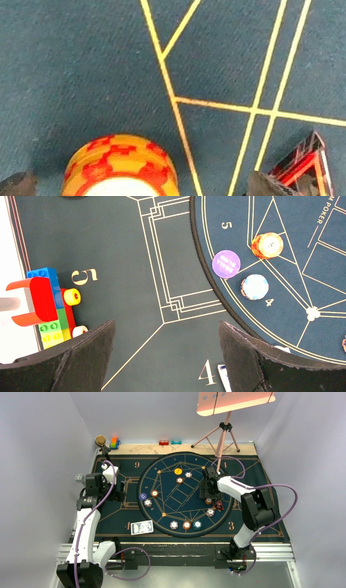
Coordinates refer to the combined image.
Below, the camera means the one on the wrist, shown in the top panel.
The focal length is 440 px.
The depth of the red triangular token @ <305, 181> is 0.156m.
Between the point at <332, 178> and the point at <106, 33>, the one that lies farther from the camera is the point at <332, 178>.
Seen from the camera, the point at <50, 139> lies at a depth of 0.144m.
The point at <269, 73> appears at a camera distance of 0.142m.
